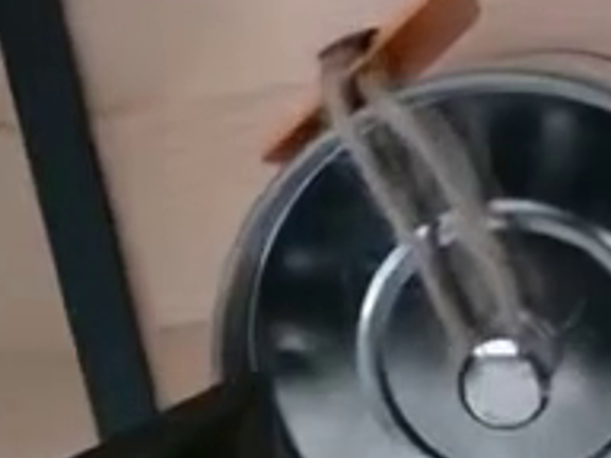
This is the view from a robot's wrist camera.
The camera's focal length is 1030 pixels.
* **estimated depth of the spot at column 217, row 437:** 0.095 meters.
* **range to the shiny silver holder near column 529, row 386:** 0.129 meters.
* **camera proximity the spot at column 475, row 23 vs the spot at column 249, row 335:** The spot at column 249, row 335.
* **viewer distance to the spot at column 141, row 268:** 0.242 meters.
